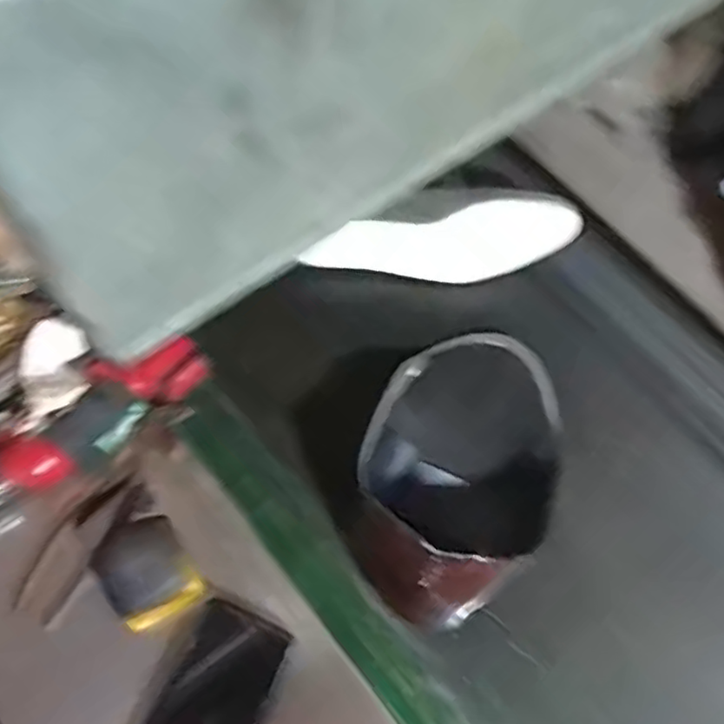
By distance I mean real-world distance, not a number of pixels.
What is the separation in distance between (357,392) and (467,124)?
1.975 feet

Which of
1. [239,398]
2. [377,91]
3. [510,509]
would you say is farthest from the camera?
[239,398]

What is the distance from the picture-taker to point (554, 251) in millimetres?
715

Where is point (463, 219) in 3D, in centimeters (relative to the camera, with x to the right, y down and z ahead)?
(10.3, -14.6, 69.9)

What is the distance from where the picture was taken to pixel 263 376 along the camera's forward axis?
0.802 meters

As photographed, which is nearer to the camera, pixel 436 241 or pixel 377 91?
pixel 377 91

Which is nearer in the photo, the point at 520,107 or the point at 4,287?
the point at 520,107

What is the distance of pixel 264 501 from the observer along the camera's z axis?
2.075 ft

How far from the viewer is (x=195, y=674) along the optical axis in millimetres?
528

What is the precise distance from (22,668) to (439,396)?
408 millimetres

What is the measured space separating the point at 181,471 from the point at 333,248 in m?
0.284

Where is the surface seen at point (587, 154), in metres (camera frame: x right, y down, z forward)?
(0.277, -0.255, 0.844)

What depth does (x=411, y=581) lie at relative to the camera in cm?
49.4

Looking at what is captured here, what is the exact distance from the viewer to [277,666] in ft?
1.720

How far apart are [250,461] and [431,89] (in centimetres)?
47.5

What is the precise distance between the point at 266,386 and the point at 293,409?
0.148 feet

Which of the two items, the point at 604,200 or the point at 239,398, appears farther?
the point at 604,200

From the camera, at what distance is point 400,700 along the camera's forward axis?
1.913ft

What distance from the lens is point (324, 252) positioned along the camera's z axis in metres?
0.730

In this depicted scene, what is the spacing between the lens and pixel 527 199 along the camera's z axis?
2.265 feet

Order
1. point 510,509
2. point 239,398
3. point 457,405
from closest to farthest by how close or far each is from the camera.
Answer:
point 510,509
point 457,405
point 239,398

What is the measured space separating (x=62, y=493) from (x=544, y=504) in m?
0.405

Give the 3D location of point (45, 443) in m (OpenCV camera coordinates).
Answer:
(-0.267, 0.069, 0.579)
